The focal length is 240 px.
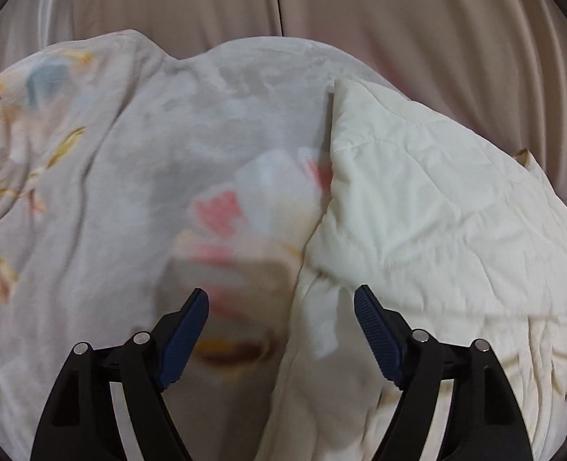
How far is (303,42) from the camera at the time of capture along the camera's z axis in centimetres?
24.0

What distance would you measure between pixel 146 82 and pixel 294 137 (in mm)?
248

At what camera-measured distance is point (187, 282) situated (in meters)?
0.14

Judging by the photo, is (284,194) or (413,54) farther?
(413,54)

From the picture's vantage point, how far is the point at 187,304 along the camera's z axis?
9.4 centimetres

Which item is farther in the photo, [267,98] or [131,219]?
[267,98]

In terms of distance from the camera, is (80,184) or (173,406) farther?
(80,184)

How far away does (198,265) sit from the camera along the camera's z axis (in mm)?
149

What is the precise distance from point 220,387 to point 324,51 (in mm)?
357

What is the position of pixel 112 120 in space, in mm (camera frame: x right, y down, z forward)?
(-202, -129, 204)

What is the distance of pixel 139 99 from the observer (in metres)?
0.23

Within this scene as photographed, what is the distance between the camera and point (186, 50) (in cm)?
29.8

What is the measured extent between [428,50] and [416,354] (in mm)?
376

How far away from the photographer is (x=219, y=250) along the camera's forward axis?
0.510 feet

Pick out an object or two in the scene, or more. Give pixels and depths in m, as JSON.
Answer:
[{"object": "pale floral blanket", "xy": [139, 176], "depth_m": 0.181}]

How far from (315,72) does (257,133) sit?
0.392ft

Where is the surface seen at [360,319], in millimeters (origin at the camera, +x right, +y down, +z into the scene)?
(37, 42, 103)

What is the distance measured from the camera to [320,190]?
7.32 inches
